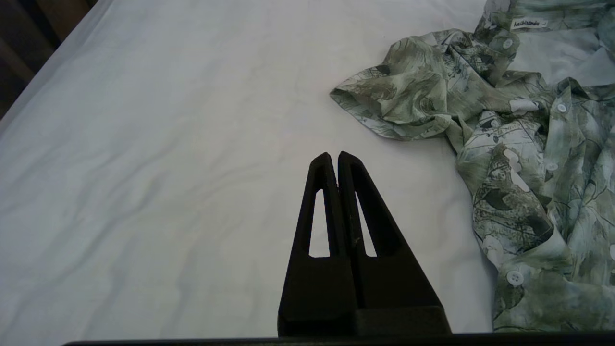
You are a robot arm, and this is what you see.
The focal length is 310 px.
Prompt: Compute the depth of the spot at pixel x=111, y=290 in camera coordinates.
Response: Approximately 29.4 cm.

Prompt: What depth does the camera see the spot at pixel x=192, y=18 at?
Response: The depth is 48.8 cm.

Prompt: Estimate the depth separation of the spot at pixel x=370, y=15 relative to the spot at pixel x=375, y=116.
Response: 12.6 cm more distance.

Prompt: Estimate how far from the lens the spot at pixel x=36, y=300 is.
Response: Somewhere near 28.4 cm.

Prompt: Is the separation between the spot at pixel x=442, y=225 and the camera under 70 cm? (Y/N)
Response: Y

